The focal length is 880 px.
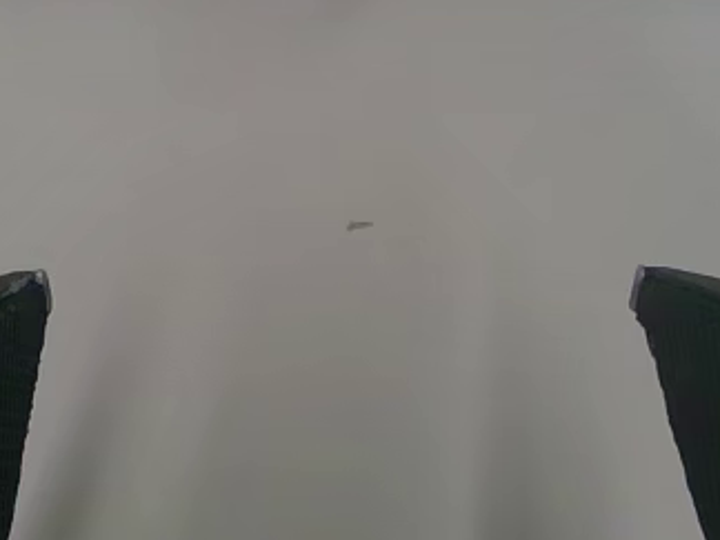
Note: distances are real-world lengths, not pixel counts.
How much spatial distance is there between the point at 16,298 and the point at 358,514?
9.0 cm

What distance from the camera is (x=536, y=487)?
16.4 cm

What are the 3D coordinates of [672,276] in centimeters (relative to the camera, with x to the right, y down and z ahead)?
(3.4, 0.1, 10.1)

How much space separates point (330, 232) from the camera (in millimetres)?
207

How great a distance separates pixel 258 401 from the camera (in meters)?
0.177

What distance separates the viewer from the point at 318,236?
206 millimetres

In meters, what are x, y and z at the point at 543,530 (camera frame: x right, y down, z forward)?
(0.031, 0.045, 0.159)

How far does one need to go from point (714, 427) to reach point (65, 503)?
11.9 centimetres

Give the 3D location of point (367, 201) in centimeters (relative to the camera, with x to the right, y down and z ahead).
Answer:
(0.2, -1.7, 21.3)

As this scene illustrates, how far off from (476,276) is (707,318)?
0.105 metres

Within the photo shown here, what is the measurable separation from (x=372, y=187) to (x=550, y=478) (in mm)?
84

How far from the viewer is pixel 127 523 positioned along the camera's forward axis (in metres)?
0.160

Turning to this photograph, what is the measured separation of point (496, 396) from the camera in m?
0.176

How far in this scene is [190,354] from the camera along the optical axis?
0.185 metres

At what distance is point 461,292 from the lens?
0.194 meters

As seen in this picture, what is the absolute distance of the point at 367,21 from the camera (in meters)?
0.264
